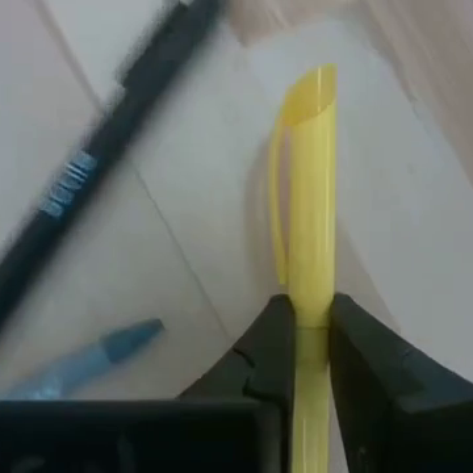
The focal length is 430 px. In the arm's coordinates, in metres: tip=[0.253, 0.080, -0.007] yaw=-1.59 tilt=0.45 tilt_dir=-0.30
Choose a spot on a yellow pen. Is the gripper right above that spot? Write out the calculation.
Yellow pen: pixel (306, 197)
Spot straight below the gripper: (298, 308)
Offset right in the picture ≈ -0.002 m
Offset up in the picture ≈ 0.028 m
Picture right, in the arm's axes = (cos(yaw), sin(yaw)) = (cos(-1.59), sin(-1.59)) = (-0.019, -1.000)
Picture up, in the arm's axes = (-sin(yaw), cos(yaw)) = (1.000, -0.019)
Move = offset right × picture right + offset up × picture up = -0.002 × (-0.019, -1.000) + 0.028 × (1.000, -0.019) = (0.028, 0.001) m
New position = tip + move = (0.253, 0.080) + (0.028, 0.001) = (0.281, 0.081) m
Length of the move = √(0.028² + 0.001²) = 0.028 m
Lined up (within 0.02 m)? 0.028 ≥ 0.02, so no
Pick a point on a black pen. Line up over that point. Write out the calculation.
Black pen: pixel (68, 197)
Spot straight below the gripper: (298, 308)
Offset right in the picture ≈ -0.061 m
Offset up in the picture ≈ 0.029 m
Picture right, in the arm's axes = (cos(yaw), sin(yaw)) = (cos(-1.59), sin(-1.59)) = (-0.019, -1.000)
Picture up, in the arm's axes = (-sin(yaw), cos(yaw)) = (1.000, -0.019)
Move = offset right × picture right + offset up × picture up = -0.061 × (-0.019, -1.000) + 0.029 × (1.000, -0.019) = (0.030, 0.060) m
New position = tip + move = (0.253, 0.080) + (0.030, 0.060) = (0.283, 0.140) m
Length of the move = √(0.030² + 0.060²) = 0.067 m
Lined up before moving (within 0.02 m)? 0.067 ≥ 0.02, so no
